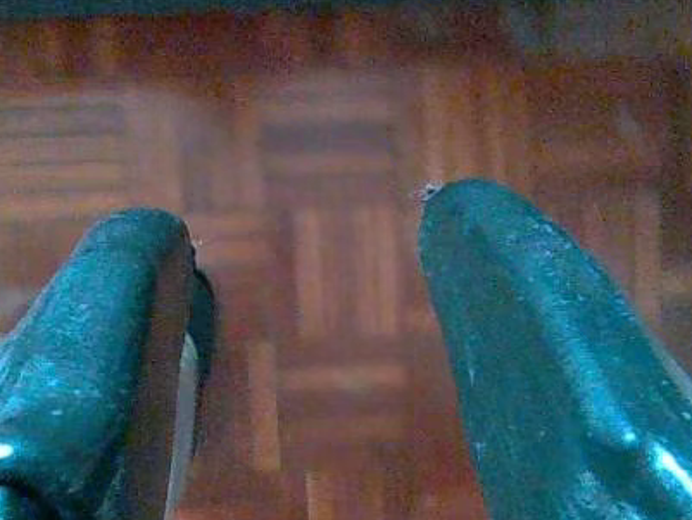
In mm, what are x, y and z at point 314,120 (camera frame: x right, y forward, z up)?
(-31, 659, 130)

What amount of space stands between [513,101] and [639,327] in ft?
2.111

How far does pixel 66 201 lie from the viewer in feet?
2.104

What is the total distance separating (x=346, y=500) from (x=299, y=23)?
45.7cm

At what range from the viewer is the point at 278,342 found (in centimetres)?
66.9

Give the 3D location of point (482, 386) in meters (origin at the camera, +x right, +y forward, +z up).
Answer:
(0.015, 0.077, -0.014)

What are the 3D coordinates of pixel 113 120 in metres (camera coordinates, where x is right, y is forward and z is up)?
(-0.218, 0.642, 0.130)

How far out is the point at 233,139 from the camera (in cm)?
65.3

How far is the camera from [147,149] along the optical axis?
25.47 inches

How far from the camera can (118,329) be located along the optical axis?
0.063 metres

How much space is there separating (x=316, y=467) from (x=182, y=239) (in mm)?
624

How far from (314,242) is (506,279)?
596 mm

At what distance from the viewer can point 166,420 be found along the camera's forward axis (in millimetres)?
72

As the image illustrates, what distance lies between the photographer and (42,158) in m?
0.637

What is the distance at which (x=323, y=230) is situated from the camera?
0.666 m

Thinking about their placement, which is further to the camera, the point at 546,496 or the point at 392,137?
the point at 392,137

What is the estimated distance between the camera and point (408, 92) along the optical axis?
2.185 feet

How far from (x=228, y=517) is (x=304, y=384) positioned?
0.502ft

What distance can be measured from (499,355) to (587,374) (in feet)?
0.045

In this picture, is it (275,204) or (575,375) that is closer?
(575,375)

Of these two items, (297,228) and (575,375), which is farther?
(297,228)
